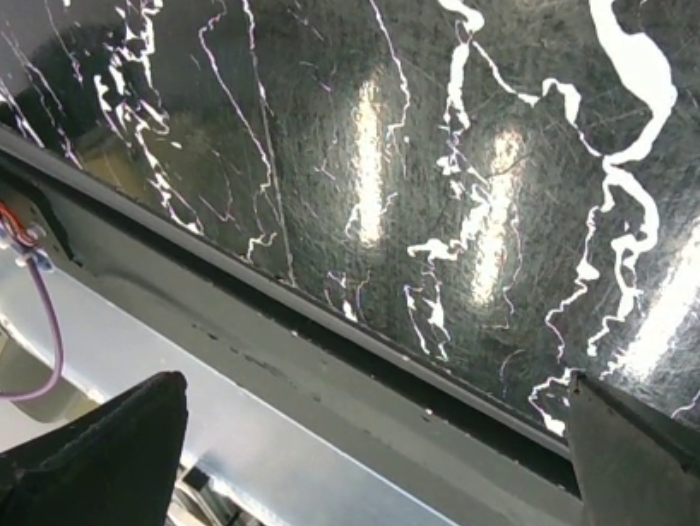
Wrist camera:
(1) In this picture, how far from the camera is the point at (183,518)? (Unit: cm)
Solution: 105.0 centimetres
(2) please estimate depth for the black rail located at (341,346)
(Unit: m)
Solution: 0.350 metres
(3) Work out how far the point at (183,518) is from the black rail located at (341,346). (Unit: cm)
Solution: 82.8 centimetres
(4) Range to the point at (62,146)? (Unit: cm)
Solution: 39.0 centimetres
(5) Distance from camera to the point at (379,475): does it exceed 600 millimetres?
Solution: no
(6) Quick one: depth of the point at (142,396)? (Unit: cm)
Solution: 12.6 centimetres
